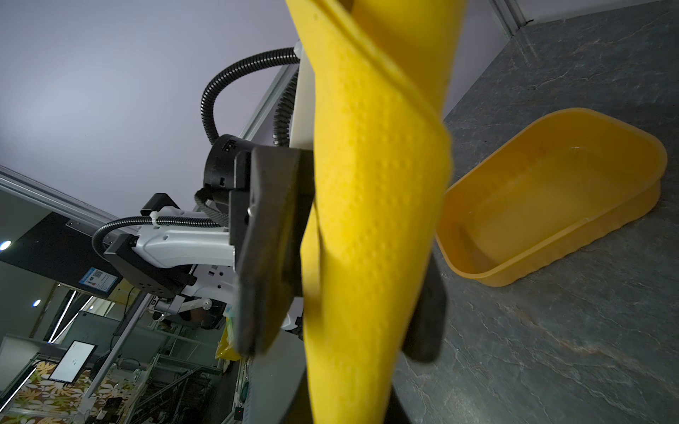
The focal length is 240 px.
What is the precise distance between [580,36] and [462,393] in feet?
2.004

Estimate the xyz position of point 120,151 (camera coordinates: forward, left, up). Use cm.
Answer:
(56.8, 53.2, 11.7)

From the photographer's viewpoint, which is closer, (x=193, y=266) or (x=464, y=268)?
(x=193, y=266)

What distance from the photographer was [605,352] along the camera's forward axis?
240mm

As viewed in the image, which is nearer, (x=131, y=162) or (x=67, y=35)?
(x=67, y=35)

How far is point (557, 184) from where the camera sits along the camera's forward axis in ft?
1.134

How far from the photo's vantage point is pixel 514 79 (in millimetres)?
517

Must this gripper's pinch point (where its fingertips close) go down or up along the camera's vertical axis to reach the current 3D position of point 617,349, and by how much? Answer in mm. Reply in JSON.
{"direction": "down", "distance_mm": 85}

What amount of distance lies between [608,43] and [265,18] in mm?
632

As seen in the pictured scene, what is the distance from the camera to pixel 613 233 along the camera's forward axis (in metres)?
0.277

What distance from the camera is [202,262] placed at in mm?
292

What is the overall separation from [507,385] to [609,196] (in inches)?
9.86

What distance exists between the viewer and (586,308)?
265 millimetres

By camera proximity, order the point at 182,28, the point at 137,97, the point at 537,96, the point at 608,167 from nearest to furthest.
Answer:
the point at 608,167 < the point at 537,96 < the point at 182,28 < the point at 137,97

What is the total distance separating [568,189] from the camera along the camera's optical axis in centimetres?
33.3

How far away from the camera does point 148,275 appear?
302 millimetres

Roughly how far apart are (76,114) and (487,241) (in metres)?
0.865

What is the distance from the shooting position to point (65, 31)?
46.7 cm

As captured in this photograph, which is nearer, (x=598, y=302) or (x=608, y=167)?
(x=598, y=302)

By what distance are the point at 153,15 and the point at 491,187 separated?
722 mm

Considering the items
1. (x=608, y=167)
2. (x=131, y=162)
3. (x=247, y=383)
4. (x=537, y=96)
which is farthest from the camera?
(x=247, y=383)

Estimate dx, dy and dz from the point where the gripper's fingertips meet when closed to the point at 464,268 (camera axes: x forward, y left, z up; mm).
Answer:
(255, -179, -39)

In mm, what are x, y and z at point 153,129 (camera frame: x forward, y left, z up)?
(563, 448, 164)

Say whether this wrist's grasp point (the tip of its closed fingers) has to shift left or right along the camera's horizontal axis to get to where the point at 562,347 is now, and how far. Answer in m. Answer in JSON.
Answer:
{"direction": "right", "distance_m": 0.245}

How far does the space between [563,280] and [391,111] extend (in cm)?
37.3

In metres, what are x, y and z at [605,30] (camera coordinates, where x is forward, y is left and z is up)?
(0.408, -0.450, 0.278)

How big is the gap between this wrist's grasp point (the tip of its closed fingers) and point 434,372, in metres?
0.346
